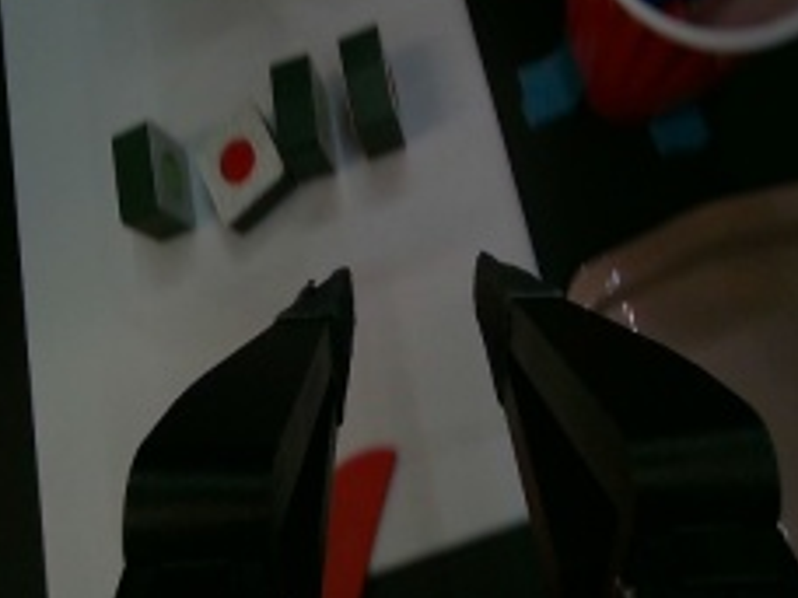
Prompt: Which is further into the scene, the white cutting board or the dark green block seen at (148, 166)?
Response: white cutting board

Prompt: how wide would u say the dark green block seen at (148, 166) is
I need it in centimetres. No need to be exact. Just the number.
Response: 4

